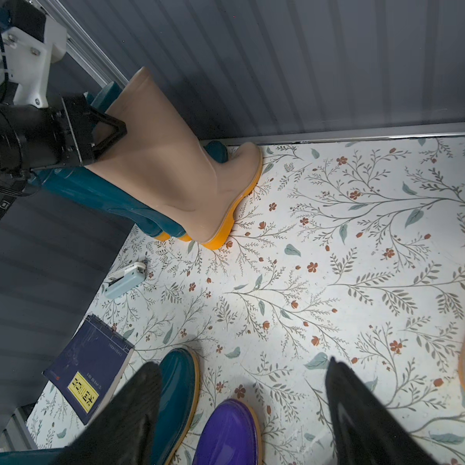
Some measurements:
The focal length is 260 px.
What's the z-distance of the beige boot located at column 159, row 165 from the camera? The beige boot located at column 159, row 165 has a depth from the camera of 14.9 in.
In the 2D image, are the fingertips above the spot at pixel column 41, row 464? Yes.
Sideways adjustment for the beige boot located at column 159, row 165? The sideways correction needed to align the end effector with the beige boot located at column 159, row 165 is 5.1 in to the left.
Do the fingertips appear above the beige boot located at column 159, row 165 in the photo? No.
